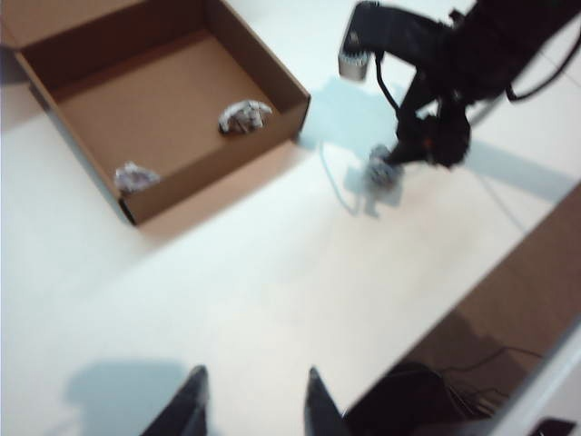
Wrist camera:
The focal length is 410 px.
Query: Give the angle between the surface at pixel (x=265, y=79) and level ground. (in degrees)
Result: 89
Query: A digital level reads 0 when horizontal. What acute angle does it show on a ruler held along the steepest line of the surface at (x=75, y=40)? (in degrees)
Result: 86
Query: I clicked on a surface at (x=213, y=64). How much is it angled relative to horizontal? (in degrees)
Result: 1
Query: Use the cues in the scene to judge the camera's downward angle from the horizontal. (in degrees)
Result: 66
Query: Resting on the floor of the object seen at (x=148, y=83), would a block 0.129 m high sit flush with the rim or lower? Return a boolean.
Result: False
